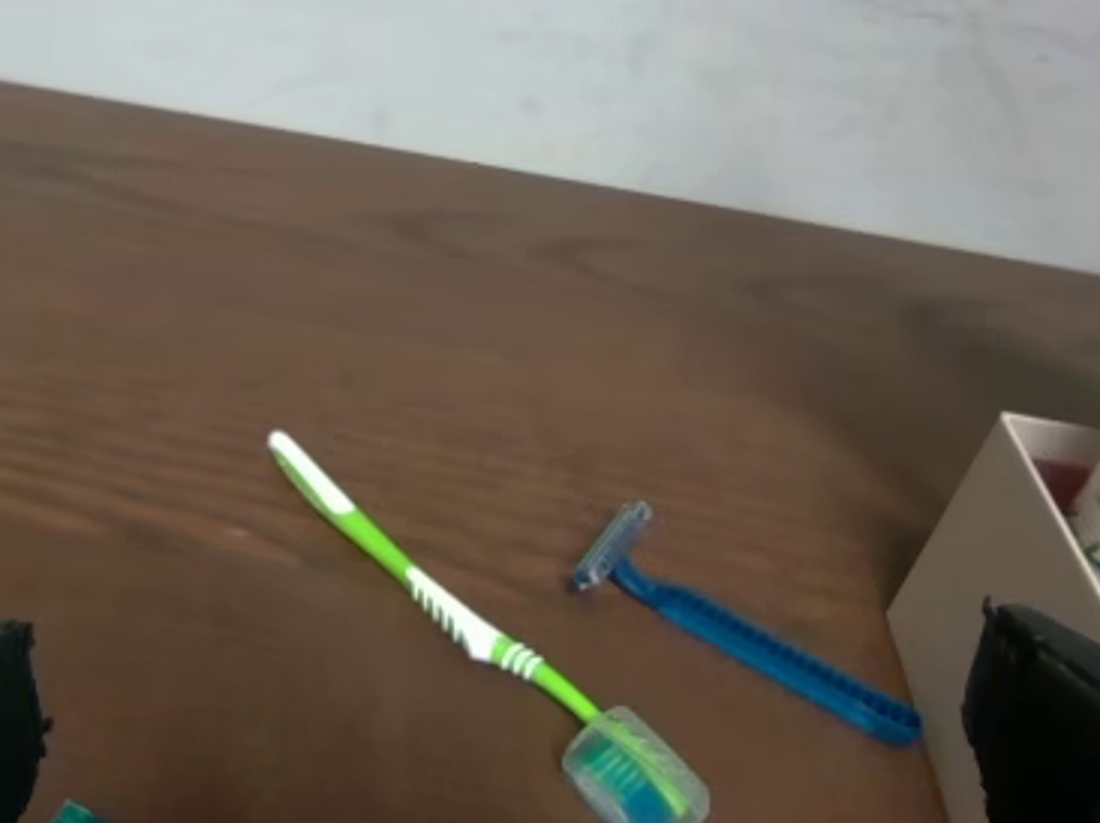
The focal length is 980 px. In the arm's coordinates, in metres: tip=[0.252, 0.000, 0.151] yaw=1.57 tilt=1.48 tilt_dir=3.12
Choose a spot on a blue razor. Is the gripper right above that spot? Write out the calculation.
Blue razor: at (782, 662)
Spot straight below the gripper: below the image
Gap right in the image ≈ 0.129 m
Gap up in the image ≈ 0.147 m
Image right, in the arm's axes = (cos(yaw), sin(yaw)) = (cos(1.57), sin(1.57)) = (0.001, 1.000)
Image up, in the arm's axes = (-sin(yaw), cos(yaw)) = (-1.000, 0.001)
Move = gap right × image right + gap up × image up = 0.129 × (0.001, 1.000) + 0.147 × (-1.000, 0.001) = (-0.147, 0.129) m
New position = tip + move = (0.252, 0.000) + (-0.147, 0.129) = (0.105, 0.129) m
Length of the move = √((-0.147)² + 0.129²) = 0.196 m
Lined up (within 0.02 m)? 0.196 ≥ 0.02, so no
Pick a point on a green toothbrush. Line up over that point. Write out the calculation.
Green toothbrush: at (635, 779)
Spot straight below the gripper: below the image
Gap right in the image ≈ 0.071 m
Gap up in the image ≈ 0.094 m
Image right, in the arm's axes = (cos(yaw), sin(yaw)) = (cos(1.57), sin(1.57)) = (0.001, 1.000)
Image up, in the arm's axes = (-sin(yaw), cos(yaw)) = (-1.000, 0.001)
Move = gap right × image right + gap up × image up = 0.071 × (0.001, 1.000) + 0.094 × (-1.000, 0.001) = (-0.094, 0.071) m
New position = tip + move = (0.252, 0.000) + (-0.094, 0.071) = (0.158, 0.071) m
Length of the move = √((-0.094)² + 0.071²) = 0.118 m
Lined up before the move (within 0.02 m)? 0.118 ≥ 0.02, so no
